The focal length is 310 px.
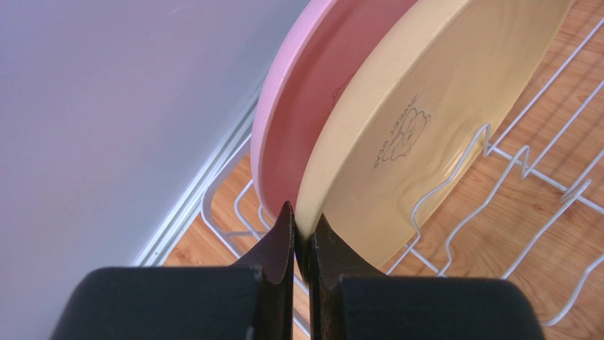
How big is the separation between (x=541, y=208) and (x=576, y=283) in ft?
0.195

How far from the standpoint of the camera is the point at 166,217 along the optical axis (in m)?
0.421

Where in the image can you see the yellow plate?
(425,106)

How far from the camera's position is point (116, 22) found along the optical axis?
0.846 ft

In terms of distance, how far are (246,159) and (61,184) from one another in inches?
7.15

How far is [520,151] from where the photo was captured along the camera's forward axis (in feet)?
0.865

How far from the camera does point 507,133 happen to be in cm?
27.7

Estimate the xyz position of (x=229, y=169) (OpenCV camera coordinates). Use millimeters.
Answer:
(-89, -4, 357)

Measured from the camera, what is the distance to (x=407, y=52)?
8.4cm

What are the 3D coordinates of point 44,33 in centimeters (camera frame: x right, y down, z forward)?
(-19.7, -10.5, 22.7)

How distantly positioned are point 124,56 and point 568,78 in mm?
403

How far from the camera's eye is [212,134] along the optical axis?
1.339 ft

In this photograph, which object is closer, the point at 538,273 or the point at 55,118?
the point at 538,273

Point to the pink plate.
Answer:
(305, 106)

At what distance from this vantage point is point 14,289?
1.047ft

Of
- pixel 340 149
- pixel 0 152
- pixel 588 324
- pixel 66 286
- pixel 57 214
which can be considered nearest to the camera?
pixel 340 149

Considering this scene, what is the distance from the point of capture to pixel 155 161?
364 millimetres

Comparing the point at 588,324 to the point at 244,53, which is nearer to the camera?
the point at 588,324

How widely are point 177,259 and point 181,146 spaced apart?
13.6 centimetres
